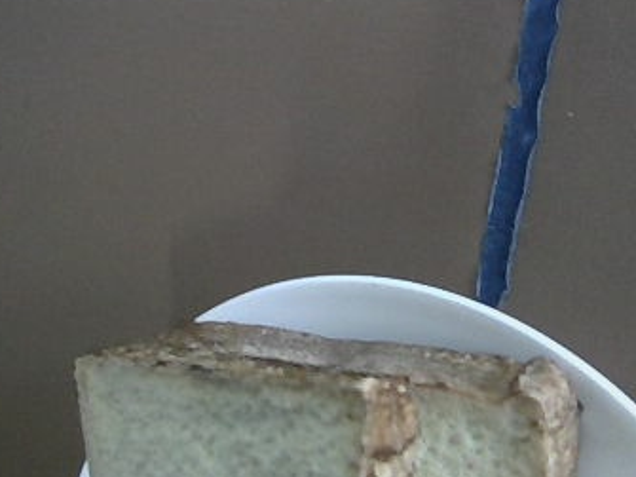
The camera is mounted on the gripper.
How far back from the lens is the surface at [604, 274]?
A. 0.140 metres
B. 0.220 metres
B
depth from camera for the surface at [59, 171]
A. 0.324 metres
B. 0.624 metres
A
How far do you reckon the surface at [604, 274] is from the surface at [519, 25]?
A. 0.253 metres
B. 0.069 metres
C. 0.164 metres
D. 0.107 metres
B
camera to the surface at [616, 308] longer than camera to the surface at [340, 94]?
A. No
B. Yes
A
